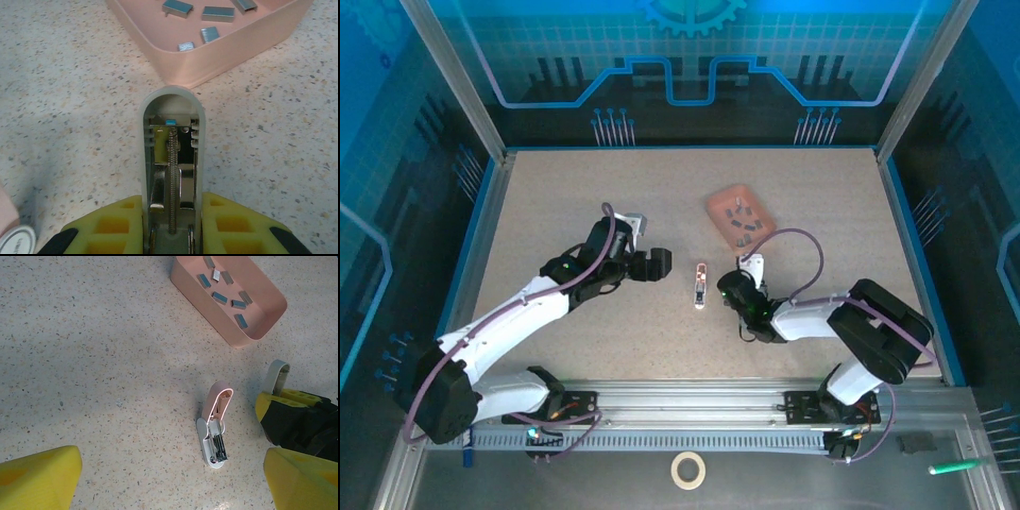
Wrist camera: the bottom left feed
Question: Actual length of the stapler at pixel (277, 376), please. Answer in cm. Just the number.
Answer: 4.7

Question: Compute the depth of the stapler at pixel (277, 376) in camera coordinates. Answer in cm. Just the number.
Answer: 26.5

